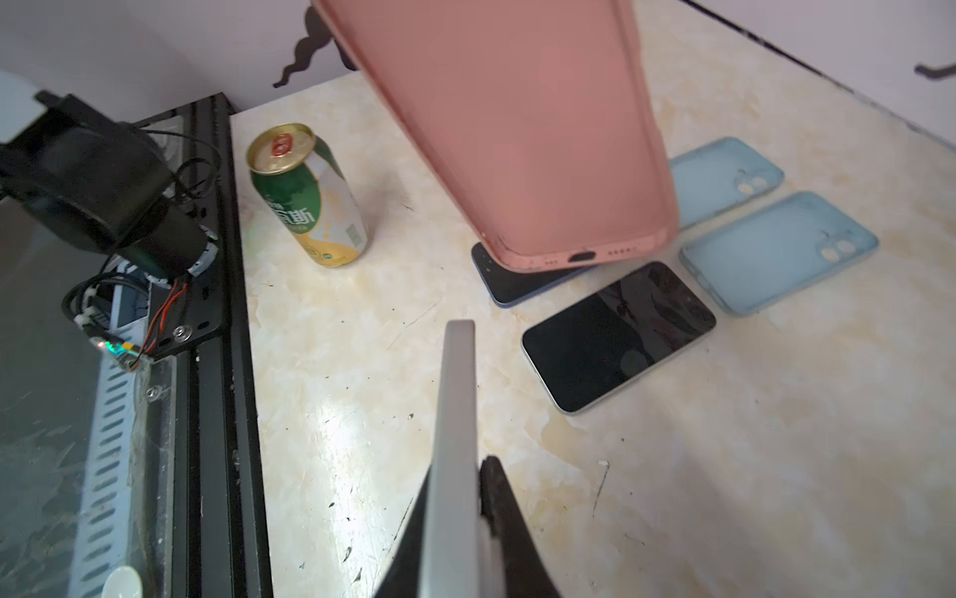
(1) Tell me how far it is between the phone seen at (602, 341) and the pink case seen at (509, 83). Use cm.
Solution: 21.8
